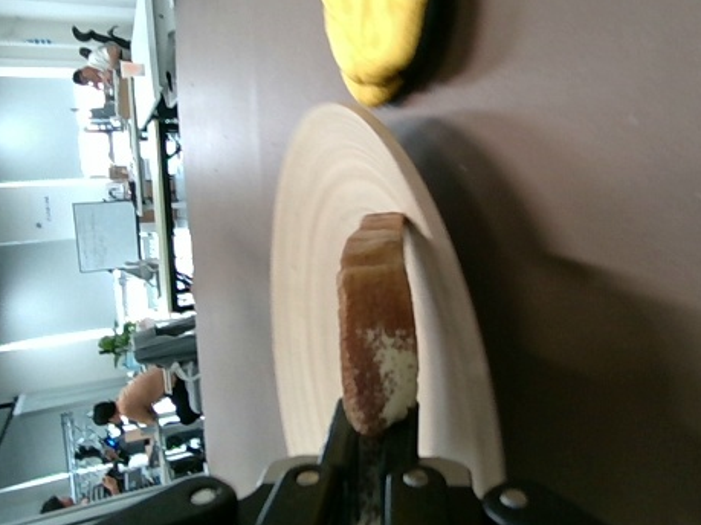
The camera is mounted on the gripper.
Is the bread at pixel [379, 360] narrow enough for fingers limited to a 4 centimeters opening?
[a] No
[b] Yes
[b]
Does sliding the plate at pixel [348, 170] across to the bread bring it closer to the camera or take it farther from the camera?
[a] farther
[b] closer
[b]
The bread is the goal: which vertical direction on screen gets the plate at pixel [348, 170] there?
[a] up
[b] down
[b]
